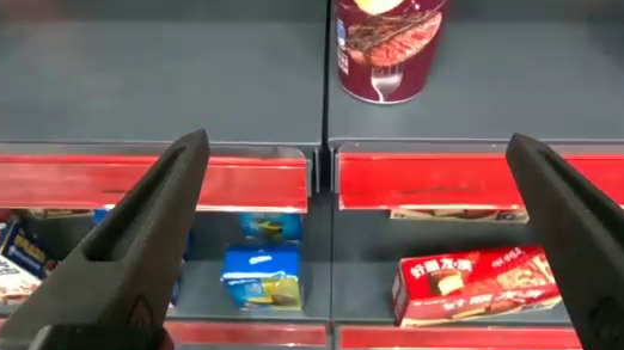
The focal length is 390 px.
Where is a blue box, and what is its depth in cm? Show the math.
Pixel: (261, 269)
Opposite edges: (221, 276), (298, 276)
Span in the image = 298 − 221 = 77 px
Real span ≈ 9.4 cm
Depth = focal length × real span / span in the image = 390 × 9.4 / 77 = 47.6 cm
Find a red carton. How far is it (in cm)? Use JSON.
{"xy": [452, 287], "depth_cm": 47.6}
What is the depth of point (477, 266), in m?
0.49
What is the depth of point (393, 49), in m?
0.23
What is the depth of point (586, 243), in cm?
8.4
